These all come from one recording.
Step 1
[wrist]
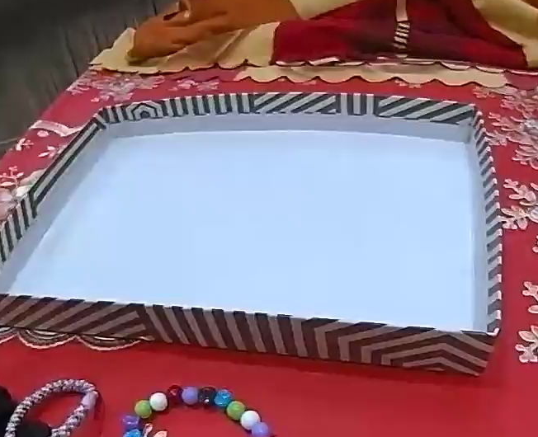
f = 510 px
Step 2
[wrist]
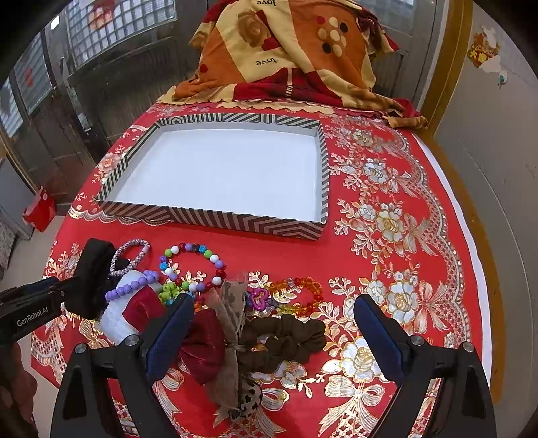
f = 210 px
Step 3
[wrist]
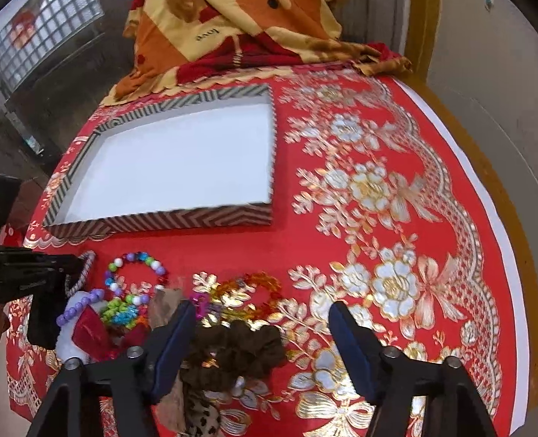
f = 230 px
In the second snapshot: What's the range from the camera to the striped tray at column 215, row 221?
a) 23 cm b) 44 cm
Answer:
a
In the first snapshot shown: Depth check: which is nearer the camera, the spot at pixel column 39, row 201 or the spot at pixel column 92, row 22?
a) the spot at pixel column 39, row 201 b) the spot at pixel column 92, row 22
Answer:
a
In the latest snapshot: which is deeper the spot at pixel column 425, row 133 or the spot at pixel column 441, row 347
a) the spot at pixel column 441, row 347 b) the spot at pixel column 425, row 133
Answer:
b
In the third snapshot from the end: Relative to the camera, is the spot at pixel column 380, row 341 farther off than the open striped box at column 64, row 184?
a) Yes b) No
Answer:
b
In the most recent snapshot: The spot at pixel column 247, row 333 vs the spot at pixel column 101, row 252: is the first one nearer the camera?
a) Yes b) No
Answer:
a
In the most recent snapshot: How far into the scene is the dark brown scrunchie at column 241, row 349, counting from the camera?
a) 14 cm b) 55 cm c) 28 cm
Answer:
a
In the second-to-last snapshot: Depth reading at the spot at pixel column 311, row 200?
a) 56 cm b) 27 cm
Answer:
b
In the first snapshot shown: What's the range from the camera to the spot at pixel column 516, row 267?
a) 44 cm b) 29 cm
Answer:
b
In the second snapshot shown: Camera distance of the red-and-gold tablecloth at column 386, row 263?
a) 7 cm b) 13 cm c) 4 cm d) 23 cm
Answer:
d
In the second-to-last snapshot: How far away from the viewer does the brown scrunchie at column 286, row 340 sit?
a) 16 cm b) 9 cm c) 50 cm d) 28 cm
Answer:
a
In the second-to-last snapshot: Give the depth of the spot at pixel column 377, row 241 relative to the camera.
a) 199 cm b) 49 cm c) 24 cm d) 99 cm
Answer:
c
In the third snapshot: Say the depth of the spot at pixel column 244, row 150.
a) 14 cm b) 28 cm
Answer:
b
